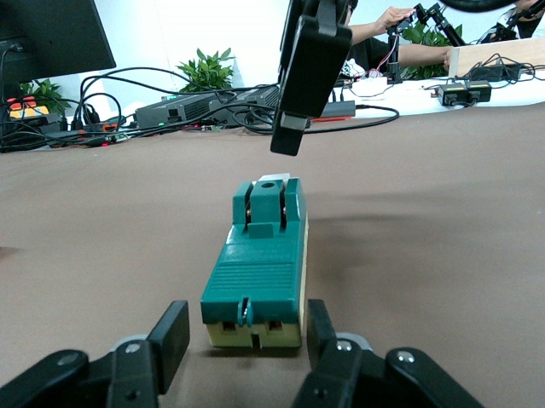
Operator: Does the load switch at [258, 277] lie farther from the camera than pixel [311, 105]? (Y/N)
Robot: N
Operator: Give the depth of pixel [31, 142] relative to the camera. [centimetres] Answer in a sentence.
Robot: The camera's distance to pixel [31, 142] comes out to 76.2 cm.
Operator: distance between the load switch at [258, 277] and pixel [523, 272]? [centimetres] Answer in a sentence.
Robot: The segment joining the load switch at [258, 277] and pixel [523, 272] has a length of 14.6 cm.
Operator: Would you say pixel [227, 300] lies more than 30 cm from where the camera is? (Y/N)
Robot: N
Operator: Which lies at the greater depth: pixel [523, 272] or pixel [292, 372]? Answer in a sentence.
Robot: When pixel [523, 272] and pixel [292, 372] are compared by camera distance, the farther is pixel [523, 272].
